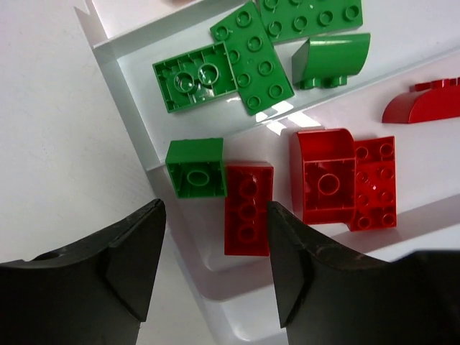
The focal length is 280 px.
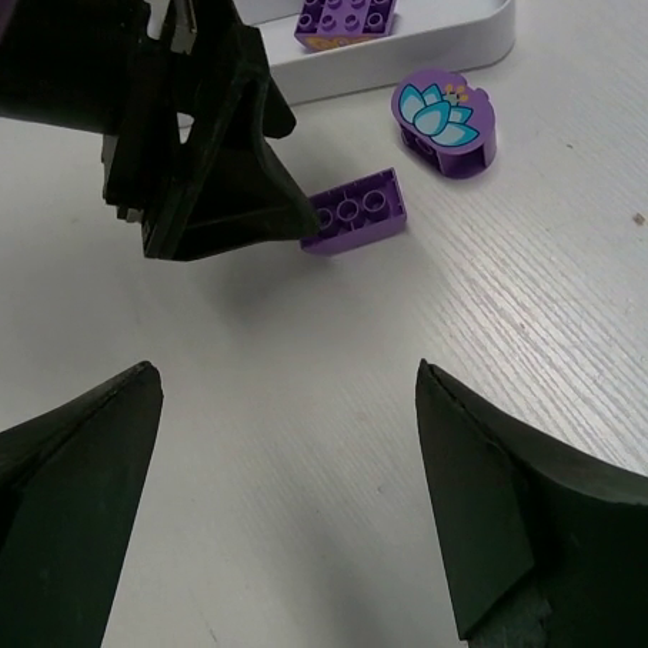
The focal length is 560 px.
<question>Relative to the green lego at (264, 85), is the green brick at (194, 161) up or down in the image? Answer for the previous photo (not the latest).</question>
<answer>Down.</answer>
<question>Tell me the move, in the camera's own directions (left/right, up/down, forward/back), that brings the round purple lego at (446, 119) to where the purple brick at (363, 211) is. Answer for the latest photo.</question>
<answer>Left by 1.7 inches, down by 1.9 inches, forward by 0.9 inches.</answer>
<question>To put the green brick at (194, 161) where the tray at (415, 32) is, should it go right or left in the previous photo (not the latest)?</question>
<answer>Right.</answer>
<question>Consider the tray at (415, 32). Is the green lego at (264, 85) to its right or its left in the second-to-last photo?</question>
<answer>Left.</answer>
